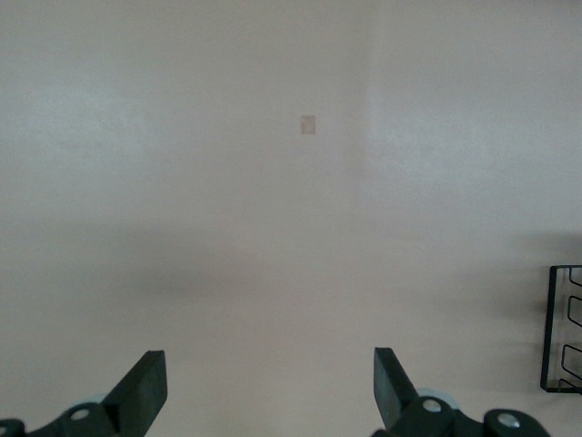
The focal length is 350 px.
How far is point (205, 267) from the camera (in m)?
0.591
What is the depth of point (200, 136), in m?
0.566
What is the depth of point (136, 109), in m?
0.560
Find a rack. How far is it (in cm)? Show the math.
Location: (562, 357)
Edges: (561, 265), (561, 392)
Apparent size = 392 − 265 = 127 px
True size ≈ 22.8 cm
Distance from the camera = focal length × true size ÷ apparent size = 350 × 22.8 ÷ 127 = 62.8 cm
